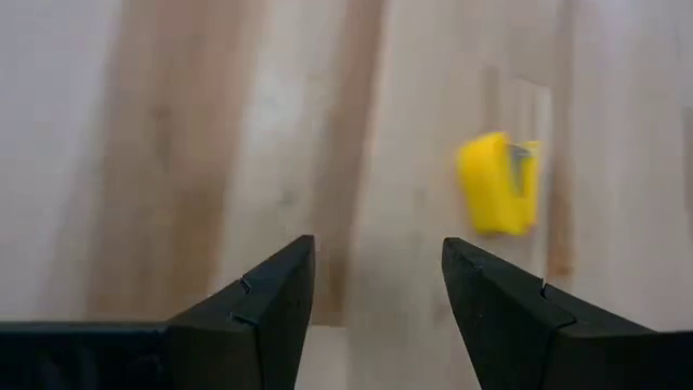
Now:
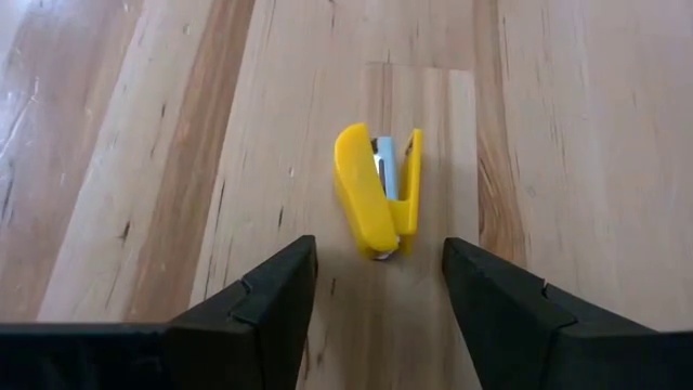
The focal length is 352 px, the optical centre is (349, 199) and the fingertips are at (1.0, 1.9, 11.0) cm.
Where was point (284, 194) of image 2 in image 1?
[421, 179]
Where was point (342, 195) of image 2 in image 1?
[470, 187]
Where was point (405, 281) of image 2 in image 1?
[512, 257]
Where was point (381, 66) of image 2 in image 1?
[492, 70]
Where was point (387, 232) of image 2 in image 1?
[515, 222]
